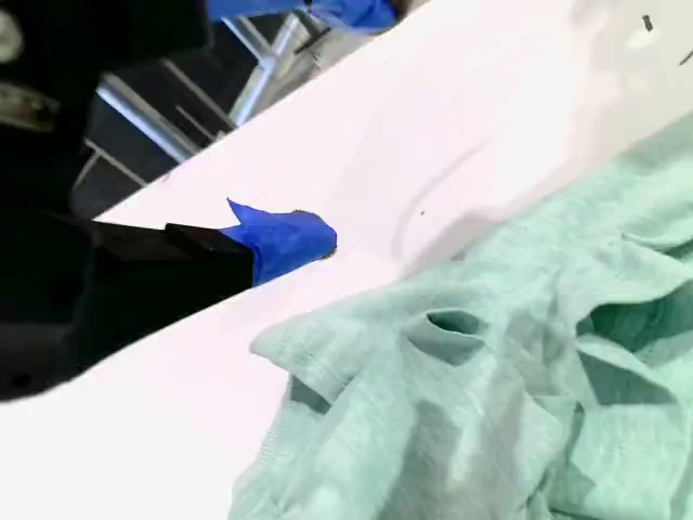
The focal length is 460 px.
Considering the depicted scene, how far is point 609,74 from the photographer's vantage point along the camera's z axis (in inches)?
6.43

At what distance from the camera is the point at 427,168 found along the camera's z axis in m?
0.204

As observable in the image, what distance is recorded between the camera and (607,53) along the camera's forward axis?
16.8 centimetres

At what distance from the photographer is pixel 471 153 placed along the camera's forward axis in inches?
7.50

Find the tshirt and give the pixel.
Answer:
[486,401]

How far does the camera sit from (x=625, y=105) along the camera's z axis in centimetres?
15.4

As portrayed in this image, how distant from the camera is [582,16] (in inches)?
7.25

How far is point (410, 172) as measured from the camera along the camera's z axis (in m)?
0.211
